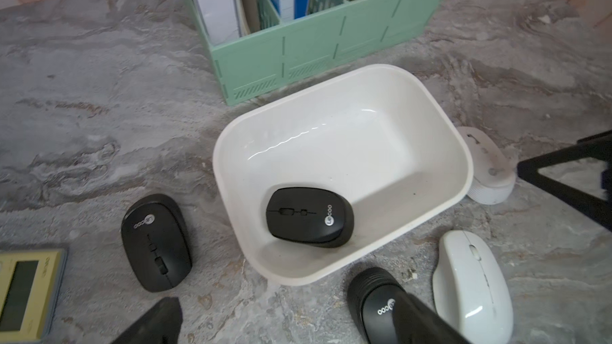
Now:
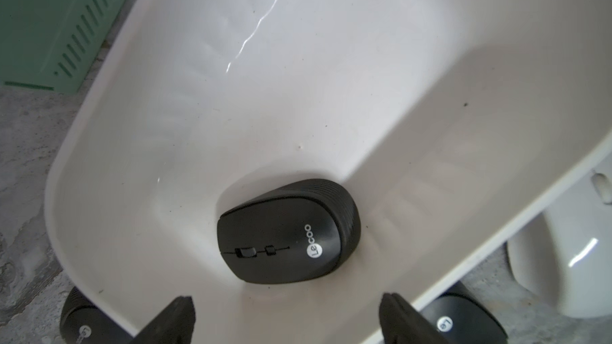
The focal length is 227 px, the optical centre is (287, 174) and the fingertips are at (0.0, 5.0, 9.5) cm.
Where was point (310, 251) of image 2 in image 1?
[326, 220]
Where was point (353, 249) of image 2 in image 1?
[348, 238]
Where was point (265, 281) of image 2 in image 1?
[286, 238]
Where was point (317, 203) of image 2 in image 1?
[338, 198]
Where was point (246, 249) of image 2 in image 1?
[287, 209]
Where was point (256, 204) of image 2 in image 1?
[303, 189]
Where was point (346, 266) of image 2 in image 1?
[338, 249]
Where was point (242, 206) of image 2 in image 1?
[294, 187]
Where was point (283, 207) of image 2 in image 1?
[319, 193]
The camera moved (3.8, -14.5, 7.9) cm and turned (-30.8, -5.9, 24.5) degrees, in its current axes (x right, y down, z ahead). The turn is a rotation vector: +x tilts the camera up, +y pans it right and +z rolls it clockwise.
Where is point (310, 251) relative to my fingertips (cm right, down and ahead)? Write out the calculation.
Same point in image 1: (326, 220)
Lens distortion: small
Without the rotation = (326, 220) rotated by (30.8, 5.9, -24.5) degrees = (343, 69)
Shift in y = 69 - 251 = -182 px
Pixels from centre = 69 - 174 = -105 px
Depth = (focal length * move down - pixels from centre * move ahead) / shift = (227 * (-14.5) - (-105) * 7.9) / (-182) = (-3291.5 - (-829.5)) / (-182) = -2462 / (-182) = 13.5 cm
Right of the camera ≈ 1.4 cm
Down from the camera ≈ 4.3 cm
Offset = (right, down, depth) - fingertips = (1.4, 4.3, 13.5) - (0.0, 5.0, 9.5) = (1.4, -0.7, 4.0) cm
Between the fingers? no
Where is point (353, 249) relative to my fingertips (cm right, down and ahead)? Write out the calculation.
Same point in image 1: (348, 238)
Lens distortion: small
Without the rotation = (348, 238) rotated by (30.8, 5.9, -24.5) degrees = (371, 78)
Shift in y = 78 - 249 = -171 px
Pixels from centre = 78 - 174 = -96 px
Depth = (focal length * move down - pixels from centre * move ahead) / shift = (227 * (-14.5) - (-96) * 7.9) / (-171) = (-3291.5 - (-758.4)) / (-171) = -2533.1 / (-171) = 14.8 cm
Right of the camera ≈ 4.3 cm
Down from the camera ≈ 4.6 cm
Offset = (right, down, depth) - fingertips = (4.3, 4.6, 14.8) - (0.0, 5.0, 9.5) = (4.3, -0.4, 5.3) cm
Between the fingers? no
